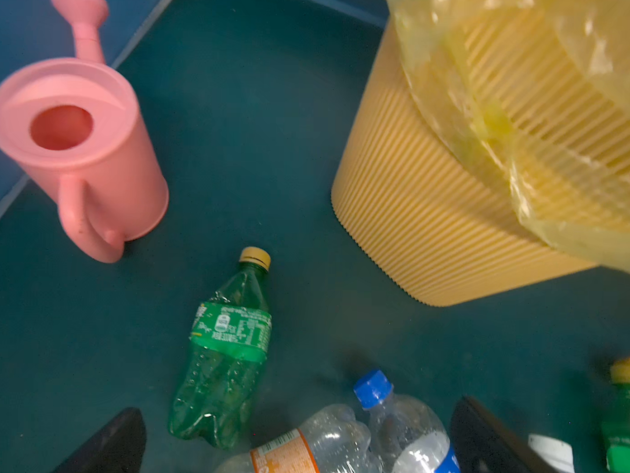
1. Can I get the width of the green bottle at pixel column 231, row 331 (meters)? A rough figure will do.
Roughly 0.06 meters.
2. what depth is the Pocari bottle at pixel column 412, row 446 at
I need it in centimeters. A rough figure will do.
Roughly 23 centimeters.
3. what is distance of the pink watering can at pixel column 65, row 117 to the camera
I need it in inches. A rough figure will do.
Roughly 9 inches.
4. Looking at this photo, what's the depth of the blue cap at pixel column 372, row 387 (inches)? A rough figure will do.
Roughly 10 inches.
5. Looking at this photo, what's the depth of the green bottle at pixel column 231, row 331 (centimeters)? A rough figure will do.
Roughly 25 centimeters.
